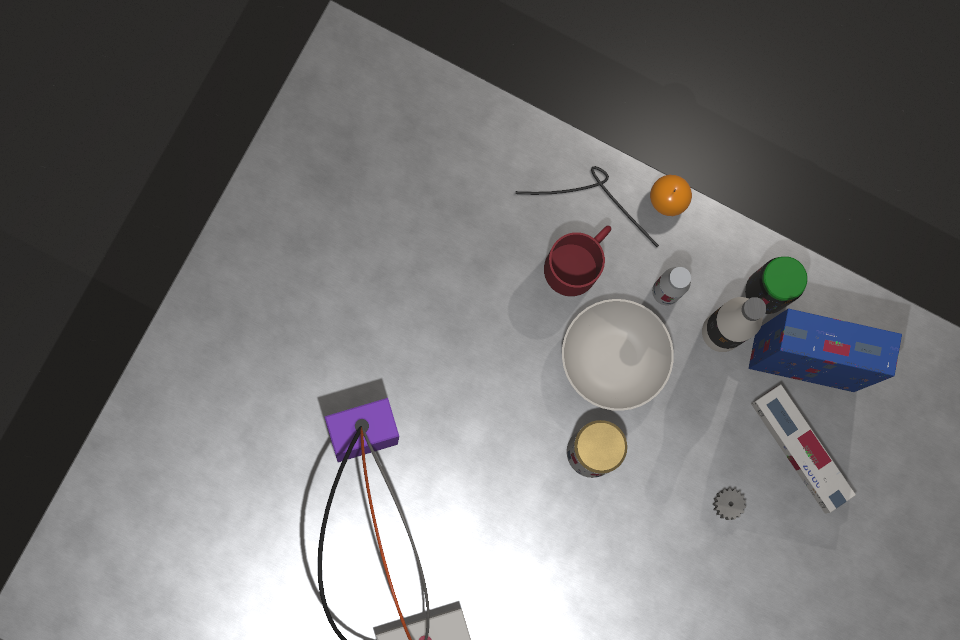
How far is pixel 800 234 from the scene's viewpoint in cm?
349.2

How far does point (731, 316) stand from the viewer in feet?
8.223

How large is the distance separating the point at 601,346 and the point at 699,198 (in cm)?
26.7

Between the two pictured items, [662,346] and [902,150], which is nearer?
[662,346]

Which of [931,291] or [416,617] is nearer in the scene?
[416,617]

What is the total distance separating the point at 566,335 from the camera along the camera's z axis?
102.89 inches

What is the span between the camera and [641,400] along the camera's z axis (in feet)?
8.580

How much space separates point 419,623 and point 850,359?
687 mm

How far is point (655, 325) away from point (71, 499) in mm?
869

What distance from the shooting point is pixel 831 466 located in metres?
2.619

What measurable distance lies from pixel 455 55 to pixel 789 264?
1.137 m

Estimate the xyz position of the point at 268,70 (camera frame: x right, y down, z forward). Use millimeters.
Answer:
(-403, -475, 3476)

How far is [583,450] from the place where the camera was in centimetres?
252.5

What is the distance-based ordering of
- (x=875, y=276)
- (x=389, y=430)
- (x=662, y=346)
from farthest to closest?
(x=875, y=276), (x=662, y=346), (x=389, y=430)

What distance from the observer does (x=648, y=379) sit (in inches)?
103.96

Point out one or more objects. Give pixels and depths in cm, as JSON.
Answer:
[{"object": "mug", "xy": [575, 262], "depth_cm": 267.1}, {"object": "bowl", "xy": [617, 354], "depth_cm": 265.5}]

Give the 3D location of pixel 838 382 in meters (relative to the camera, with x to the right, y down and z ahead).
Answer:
(0.514, 0.090, 2.614)

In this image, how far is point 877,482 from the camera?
8.710ft
